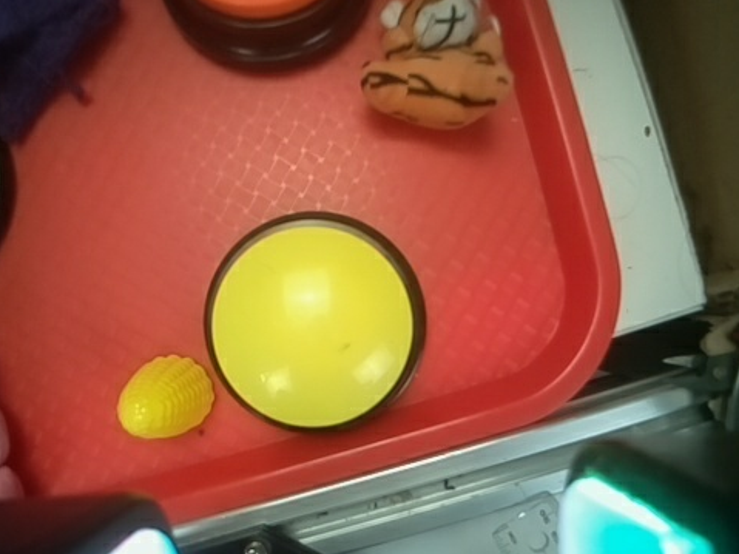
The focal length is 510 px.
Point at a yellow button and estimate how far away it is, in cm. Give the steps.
Location: (315, 303)
Edges: (218, 369), (411, 272)
Span in the image = sqrt((411 - 218)^2 + (369 - 272)^2) = 216 px
True span: about 7.5 cm
Depth = focal length * true span / span in the image = 510 * 7.5 / 216 = 17.7 cm
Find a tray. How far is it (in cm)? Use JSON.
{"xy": [185, 152], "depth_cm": 20.1}
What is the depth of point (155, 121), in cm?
19.9
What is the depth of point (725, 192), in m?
0.204
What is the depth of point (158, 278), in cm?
20.3
